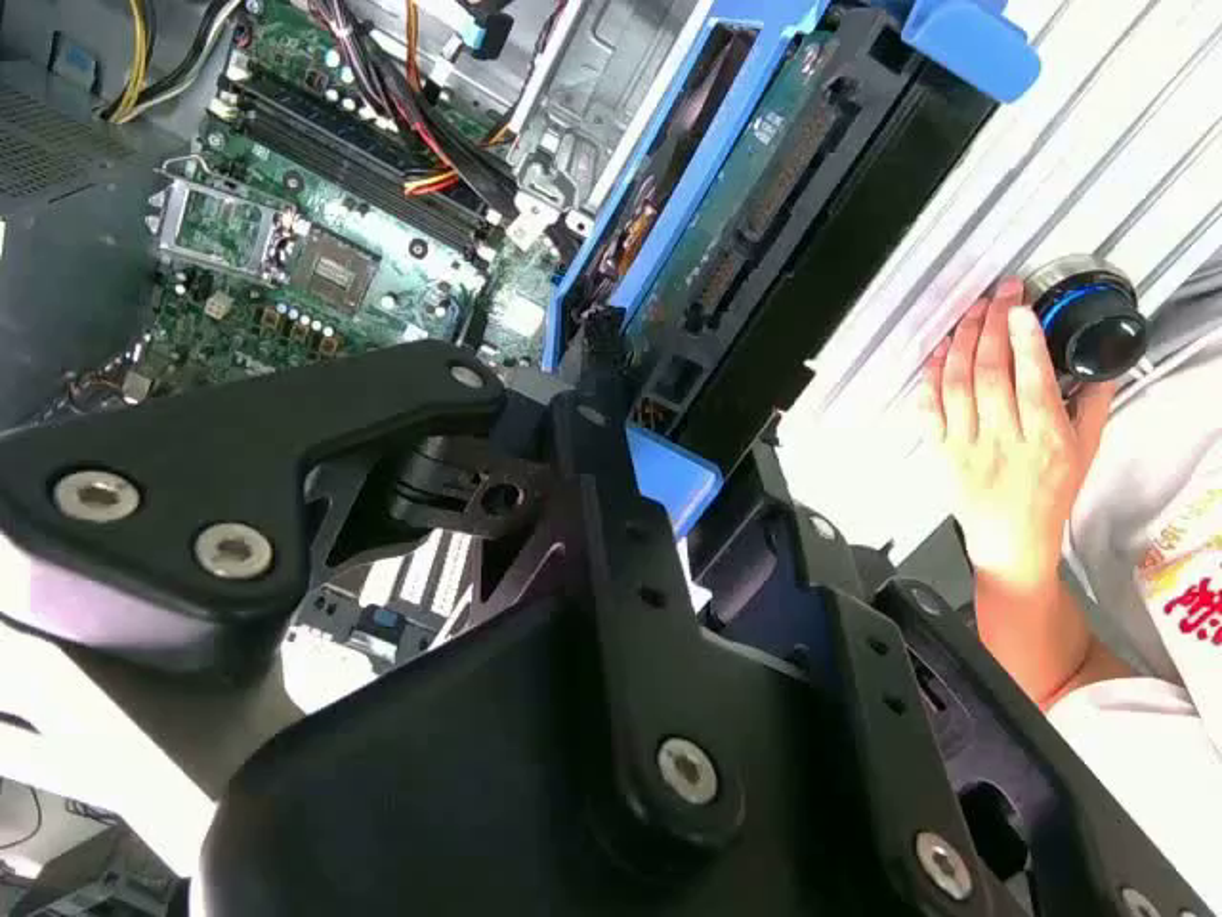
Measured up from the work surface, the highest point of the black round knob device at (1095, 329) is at 59 mm.
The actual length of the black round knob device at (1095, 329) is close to 76 mm.
